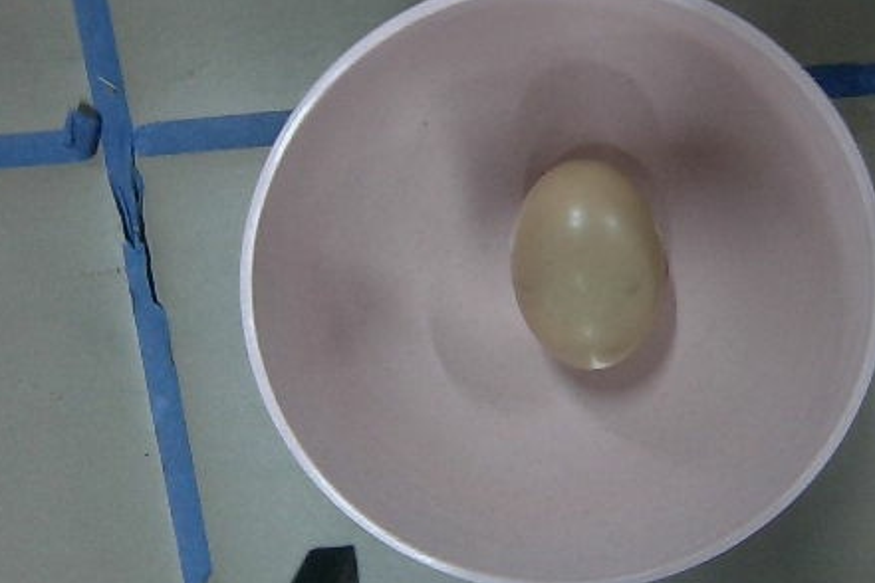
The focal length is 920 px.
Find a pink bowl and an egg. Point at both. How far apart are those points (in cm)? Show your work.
Pink bowl: at (510, 470), depth ≈ 26.0 cm
Egg: at (590, 268), depth ≈ 24.2 cm
Difference in the image plane ≈ 6.2 cm
Depth difference = 26.0 - 24.2 = 1.8 cm
Distance = sqrt(difference in the image plane^2 + depth difference^2) = sqrt(6.2^2 + 1.8^2) = 6.5 cm
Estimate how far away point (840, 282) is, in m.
0.222
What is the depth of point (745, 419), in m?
0.247
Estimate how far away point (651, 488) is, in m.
0.252
